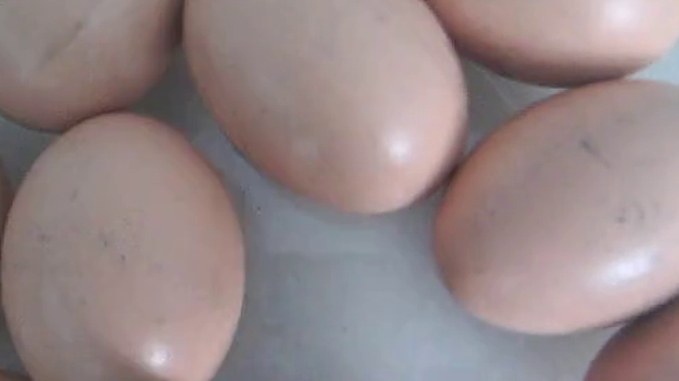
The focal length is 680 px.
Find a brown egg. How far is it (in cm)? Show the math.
Position in the image: (599, 201)
Endpoints: (543, 103), (646, 309)
Apparent size = √((646 - 543)² + (309 - 103)²) = 230 px
True size ≈ 3.8 cm
Depth = focal length × true size / apparent size = 680 × 3.8 / 230 = 11.2 cm
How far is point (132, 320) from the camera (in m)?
0.109
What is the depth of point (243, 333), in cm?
15.5
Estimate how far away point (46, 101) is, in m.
0.119
